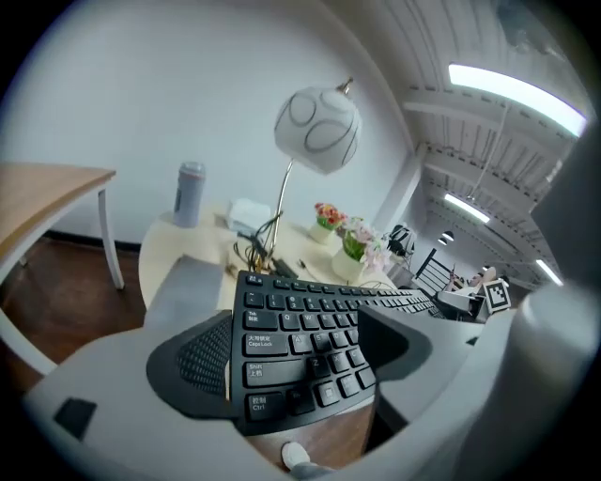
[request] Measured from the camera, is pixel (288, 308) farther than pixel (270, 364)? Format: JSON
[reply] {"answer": true}
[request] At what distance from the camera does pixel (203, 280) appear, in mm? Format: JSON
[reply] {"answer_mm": 230}
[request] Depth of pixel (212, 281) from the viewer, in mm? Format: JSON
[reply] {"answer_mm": 240}
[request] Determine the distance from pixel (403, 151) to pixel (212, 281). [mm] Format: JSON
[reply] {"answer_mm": 2910}
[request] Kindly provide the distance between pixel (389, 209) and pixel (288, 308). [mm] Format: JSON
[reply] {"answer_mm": 2720}
